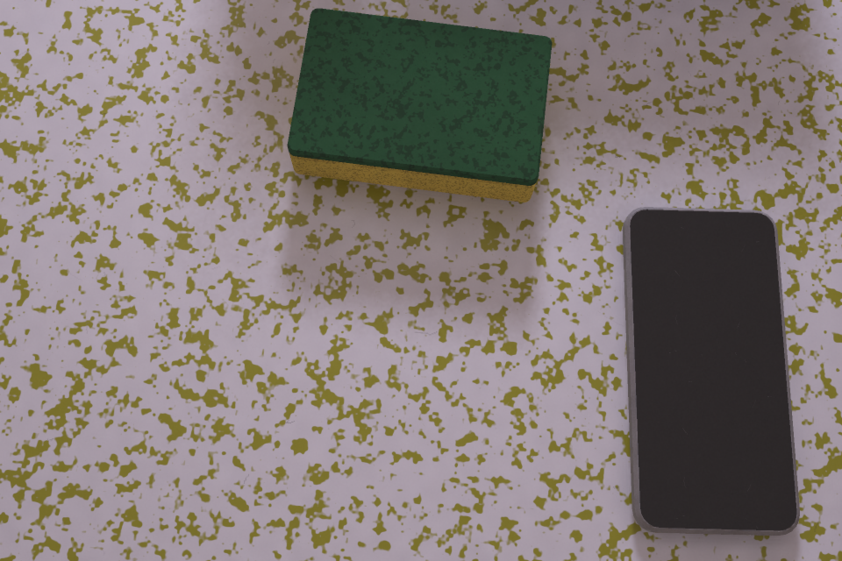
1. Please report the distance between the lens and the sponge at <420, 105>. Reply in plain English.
Approximately 43.9 cm.
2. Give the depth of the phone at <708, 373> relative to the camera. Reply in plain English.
About 42.9 cm.
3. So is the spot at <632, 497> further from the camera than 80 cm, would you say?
No.
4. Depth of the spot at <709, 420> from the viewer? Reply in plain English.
That's 42.4 cm.
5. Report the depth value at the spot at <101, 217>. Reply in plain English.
Maybe 45.2 cm.
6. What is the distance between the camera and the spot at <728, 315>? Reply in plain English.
Close to 43.7 cm.
